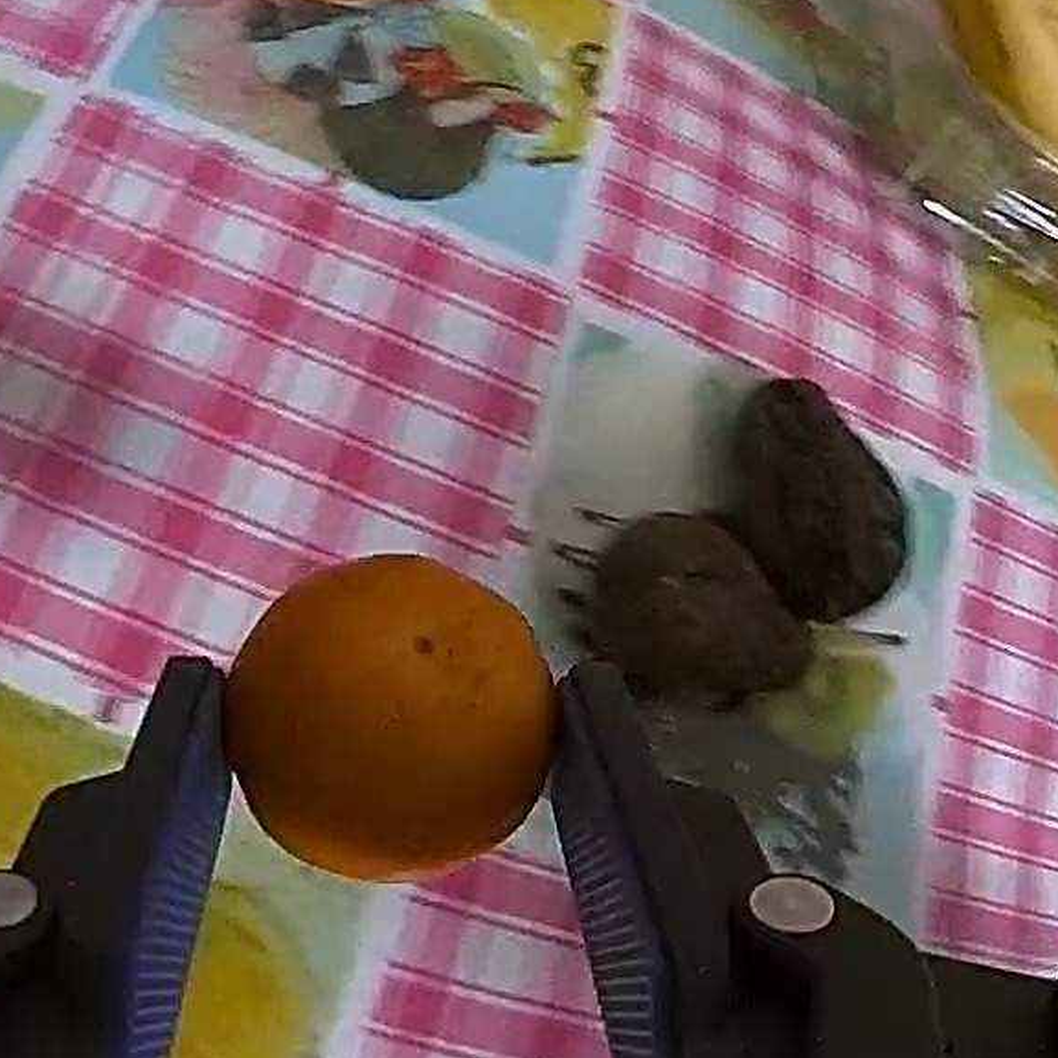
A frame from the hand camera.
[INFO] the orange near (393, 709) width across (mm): 33
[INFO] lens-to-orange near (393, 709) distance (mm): 102
